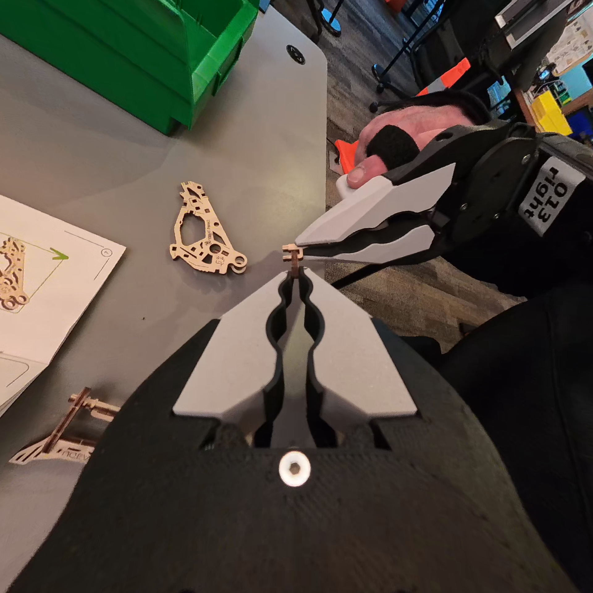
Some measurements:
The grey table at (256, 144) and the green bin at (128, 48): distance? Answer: 14.1 cm
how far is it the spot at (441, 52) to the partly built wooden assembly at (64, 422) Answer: 265.3 cm
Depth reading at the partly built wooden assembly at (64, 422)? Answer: 13.4 cm
